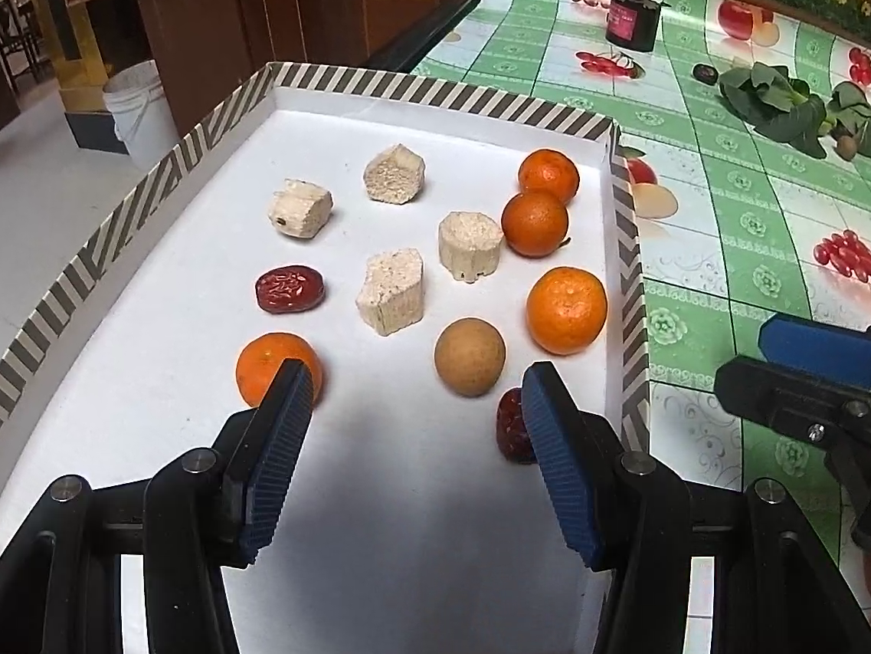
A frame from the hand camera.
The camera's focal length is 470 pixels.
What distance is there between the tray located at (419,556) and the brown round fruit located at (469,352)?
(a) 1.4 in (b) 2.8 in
(b) 2.8 in

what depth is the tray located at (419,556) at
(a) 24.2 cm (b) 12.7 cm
(b) 12.7 cm

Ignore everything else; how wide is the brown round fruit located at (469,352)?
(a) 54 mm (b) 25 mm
(b) 25 mm

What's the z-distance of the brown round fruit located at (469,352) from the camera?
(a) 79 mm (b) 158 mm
(b) 158 mm

